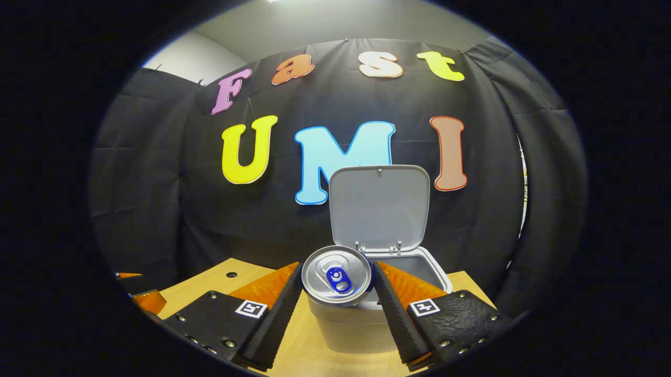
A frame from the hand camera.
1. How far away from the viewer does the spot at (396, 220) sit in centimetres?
30.8
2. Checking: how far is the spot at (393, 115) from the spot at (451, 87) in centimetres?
33.9
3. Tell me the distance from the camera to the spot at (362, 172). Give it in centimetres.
29.4
